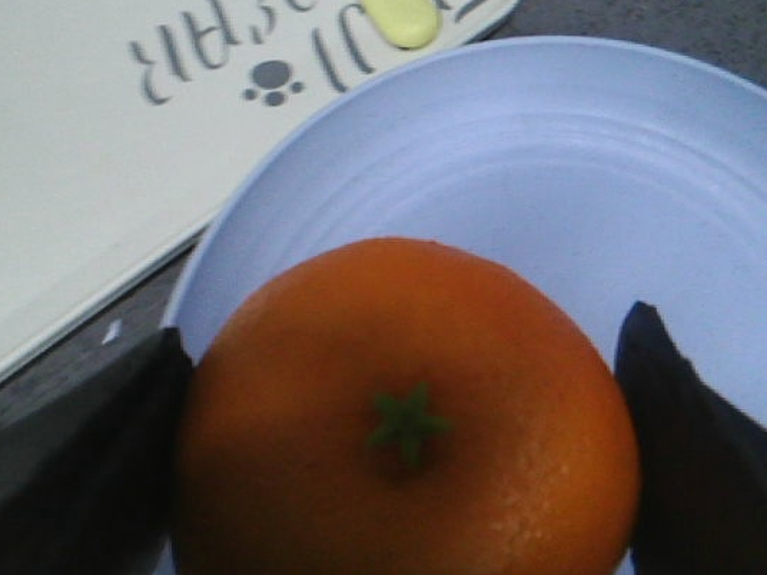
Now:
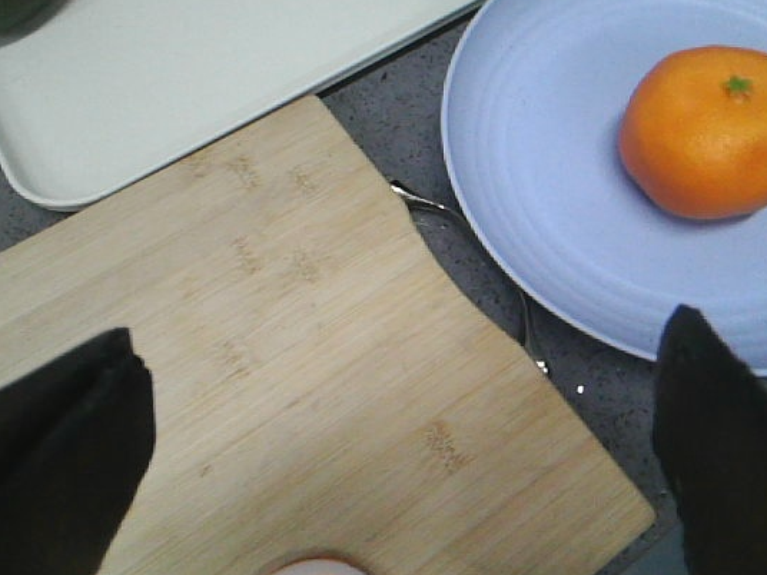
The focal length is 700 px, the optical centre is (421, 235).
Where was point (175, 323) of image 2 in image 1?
out of view
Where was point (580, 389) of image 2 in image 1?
out of view
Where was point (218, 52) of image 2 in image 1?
out of view
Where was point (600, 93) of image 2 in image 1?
hidden
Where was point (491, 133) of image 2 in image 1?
hidden
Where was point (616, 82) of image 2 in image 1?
hidden
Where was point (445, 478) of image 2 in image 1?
out of view
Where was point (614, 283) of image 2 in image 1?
out of view
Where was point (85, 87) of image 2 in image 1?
out of view
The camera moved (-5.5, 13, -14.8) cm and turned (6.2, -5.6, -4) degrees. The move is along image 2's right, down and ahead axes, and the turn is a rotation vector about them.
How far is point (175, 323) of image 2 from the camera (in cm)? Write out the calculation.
Match in image 1: out of view, so can't triangulate
Depth ≈ 28.4 cm
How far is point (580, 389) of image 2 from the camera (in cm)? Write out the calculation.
Match in image 1: out of view, so can't triangulate
Depth ≈ 28.5 cm
